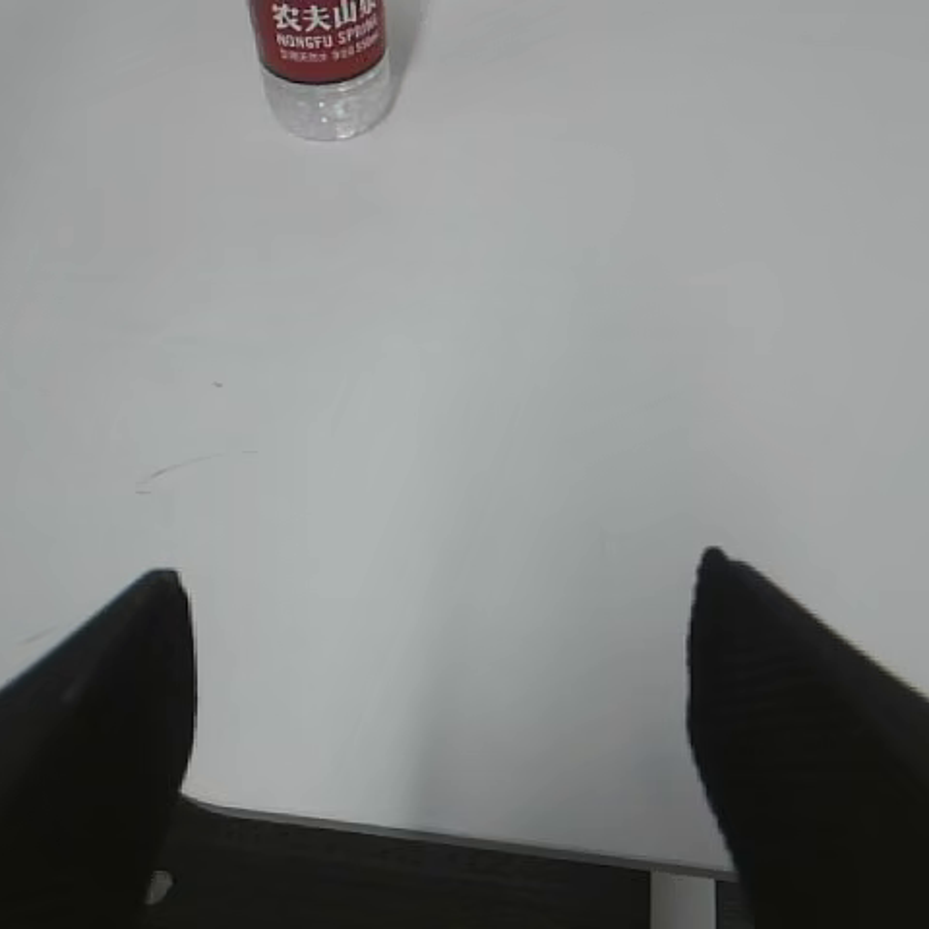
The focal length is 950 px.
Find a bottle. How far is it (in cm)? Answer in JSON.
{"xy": [322, 47], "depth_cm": 43.8}
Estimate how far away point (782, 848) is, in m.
0.094
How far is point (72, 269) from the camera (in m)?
0.442
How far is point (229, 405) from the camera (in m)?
0.400
